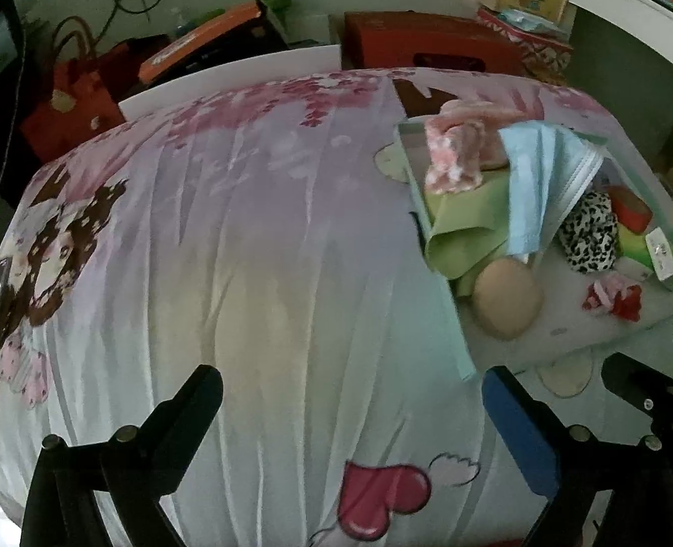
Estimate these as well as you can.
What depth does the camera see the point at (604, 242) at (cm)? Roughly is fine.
Looks like 17 cm.
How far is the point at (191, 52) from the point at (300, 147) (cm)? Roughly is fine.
That's roughly 31 cm.
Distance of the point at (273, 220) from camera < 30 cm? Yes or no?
yes
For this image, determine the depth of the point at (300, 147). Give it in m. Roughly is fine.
The point at (300, 147) sits about 0.30 m away.
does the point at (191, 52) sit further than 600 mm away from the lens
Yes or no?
no
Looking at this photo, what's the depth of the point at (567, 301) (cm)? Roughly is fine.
It's 18 cm away.
